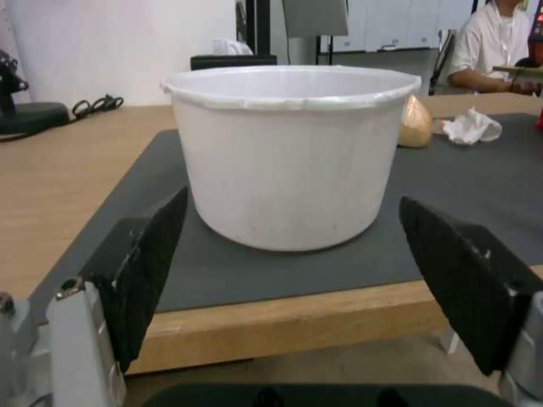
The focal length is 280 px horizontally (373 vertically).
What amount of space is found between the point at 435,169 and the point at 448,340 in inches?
41.43

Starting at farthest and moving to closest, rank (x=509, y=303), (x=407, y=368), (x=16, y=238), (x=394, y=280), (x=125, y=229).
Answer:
(x=407, y=368) → (x=16, y=238) → (x=394, y=280) → (x=125, y=229) → (x=509, y=303)

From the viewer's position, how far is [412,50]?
9.282 feet

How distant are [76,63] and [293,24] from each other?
1501mm

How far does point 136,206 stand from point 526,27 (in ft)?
8.332

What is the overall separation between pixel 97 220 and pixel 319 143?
0.733ft

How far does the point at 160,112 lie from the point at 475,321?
70.9 centimetres

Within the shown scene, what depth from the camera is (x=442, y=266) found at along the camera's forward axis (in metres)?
0.096

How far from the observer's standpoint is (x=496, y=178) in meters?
0.327

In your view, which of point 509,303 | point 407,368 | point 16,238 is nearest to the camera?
point 509,303

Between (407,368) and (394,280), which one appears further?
(407,368)

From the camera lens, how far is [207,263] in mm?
220

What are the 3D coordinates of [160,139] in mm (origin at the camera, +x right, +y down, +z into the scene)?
(-193, -84, 480)

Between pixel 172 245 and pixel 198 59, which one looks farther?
pixel 198 59

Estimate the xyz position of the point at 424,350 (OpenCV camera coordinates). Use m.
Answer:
(0.648, 0.466, 1.144)

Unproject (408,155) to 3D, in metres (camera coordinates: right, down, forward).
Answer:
(0.198, -0.052, 0.394)

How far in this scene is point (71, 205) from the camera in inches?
11.96

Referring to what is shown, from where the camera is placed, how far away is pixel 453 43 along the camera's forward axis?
198.0 cm

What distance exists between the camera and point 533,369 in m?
0.068

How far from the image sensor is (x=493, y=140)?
0.439 meters

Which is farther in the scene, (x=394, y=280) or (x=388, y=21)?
(x=388, y=21)

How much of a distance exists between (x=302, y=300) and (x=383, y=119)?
0.113 m

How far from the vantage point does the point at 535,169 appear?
1.130 feet
